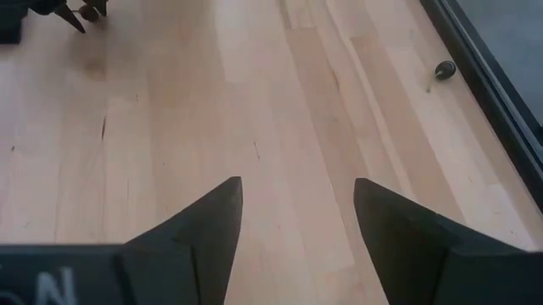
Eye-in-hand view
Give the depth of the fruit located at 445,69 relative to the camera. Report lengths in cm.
Looks like 37.1 centimeters.
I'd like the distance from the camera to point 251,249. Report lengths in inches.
Around 10.6 inches.
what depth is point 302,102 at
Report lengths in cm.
I'd estimate 34.4 centimeters.
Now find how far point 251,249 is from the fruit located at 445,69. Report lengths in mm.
Straight line: 345 millimeters.
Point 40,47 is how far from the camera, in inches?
It's roughly 13.2 inches from the lens.
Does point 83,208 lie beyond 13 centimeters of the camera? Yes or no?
yes
